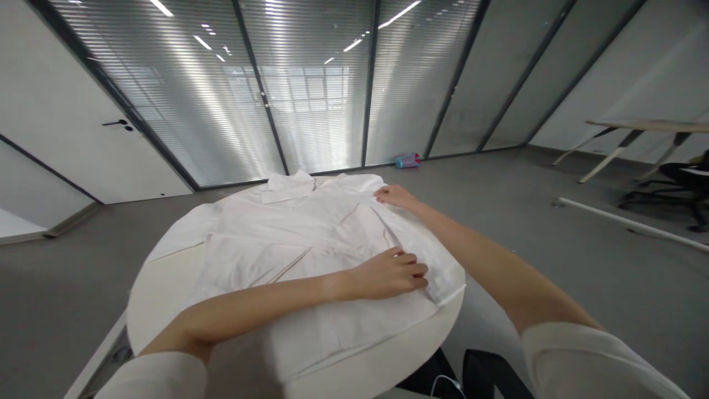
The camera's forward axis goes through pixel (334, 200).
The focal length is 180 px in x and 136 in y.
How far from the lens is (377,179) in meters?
0.712

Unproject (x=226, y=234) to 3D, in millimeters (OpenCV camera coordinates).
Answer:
(-302, 128, 491)

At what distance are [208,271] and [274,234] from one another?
6.72 inches

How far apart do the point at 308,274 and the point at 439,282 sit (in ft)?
0.886

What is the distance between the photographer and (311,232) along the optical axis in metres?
0.480

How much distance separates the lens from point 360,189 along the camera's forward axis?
0.657 meters

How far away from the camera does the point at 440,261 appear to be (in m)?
0.393

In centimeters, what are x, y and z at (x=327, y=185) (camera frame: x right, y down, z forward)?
(-2.4, -7.4, 69.0)

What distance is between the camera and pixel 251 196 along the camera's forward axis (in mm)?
662

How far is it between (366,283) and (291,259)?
0.699 feet

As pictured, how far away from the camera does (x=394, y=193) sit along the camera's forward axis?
16.83 inches

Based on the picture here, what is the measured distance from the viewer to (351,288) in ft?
0.834

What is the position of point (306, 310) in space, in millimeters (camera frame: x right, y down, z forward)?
(-45, 241, 289)

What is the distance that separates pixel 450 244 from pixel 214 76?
441.6 centimetres

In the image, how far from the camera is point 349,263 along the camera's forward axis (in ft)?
1.283

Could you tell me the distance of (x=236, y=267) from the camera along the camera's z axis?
0.394 m
